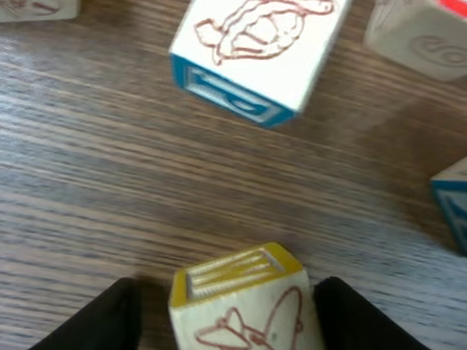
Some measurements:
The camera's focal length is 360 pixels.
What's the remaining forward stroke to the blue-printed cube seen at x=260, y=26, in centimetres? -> 0.8 centimetres
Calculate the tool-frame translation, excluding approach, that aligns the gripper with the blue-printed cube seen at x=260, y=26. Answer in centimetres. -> Right 0.6 centimetres, up 6.6 centimetres
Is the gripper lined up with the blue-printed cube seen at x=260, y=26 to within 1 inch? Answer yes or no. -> No
